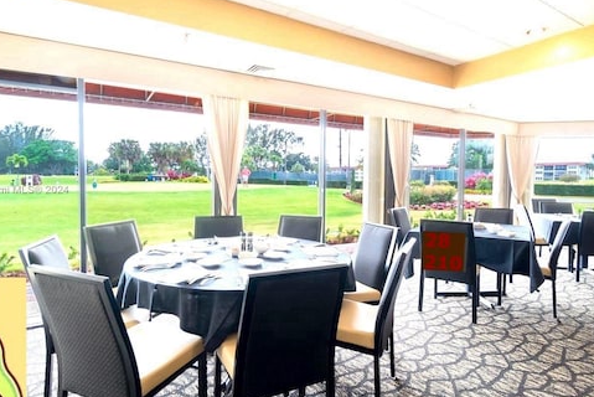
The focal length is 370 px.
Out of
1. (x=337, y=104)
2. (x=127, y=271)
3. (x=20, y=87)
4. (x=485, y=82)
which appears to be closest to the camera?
(x=127, y=271)

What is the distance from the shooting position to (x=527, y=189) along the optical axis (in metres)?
8.04

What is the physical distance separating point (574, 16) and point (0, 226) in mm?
5899

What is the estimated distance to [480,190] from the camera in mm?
7795

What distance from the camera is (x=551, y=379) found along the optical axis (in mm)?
2503

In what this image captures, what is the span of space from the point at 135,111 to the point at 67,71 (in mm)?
1135

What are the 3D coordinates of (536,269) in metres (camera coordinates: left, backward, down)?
(-2.33, -3.52, 0.69)

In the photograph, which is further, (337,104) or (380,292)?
(337,104)

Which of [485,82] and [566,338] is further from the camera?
[485,82]

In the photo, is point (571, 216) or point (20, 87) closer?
point (20, 87)

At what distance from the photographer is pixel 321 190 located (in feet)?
17.5

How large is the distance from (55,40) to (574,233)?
21.0ft

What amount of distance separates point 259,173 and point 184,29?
2.43 meters

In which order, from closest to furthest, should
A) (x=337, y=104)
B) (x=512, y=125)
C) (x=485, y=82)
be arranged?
(x=485, y=82) → (x=337, y=104) → (x=512, y=125)

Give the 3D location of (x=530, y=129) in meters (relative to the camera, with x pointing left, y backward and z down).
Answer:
(-5.08, -7.81, -1.50)

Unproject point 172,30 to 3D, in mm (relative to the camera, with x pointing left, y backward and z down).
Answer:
(1005, -2980, -1368)

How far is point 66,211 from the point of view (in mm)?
3849

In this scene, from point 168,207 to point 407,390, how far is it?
15.6 ft

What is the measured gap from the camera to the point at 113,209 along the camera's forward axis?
18.3 feet

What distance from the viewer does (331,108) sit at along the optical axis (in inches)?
200

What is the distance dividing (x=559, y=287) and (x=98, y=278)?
204 inches

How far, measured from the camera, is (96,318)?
1573mm

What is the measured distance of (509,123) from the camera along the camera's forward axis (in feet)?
25.2
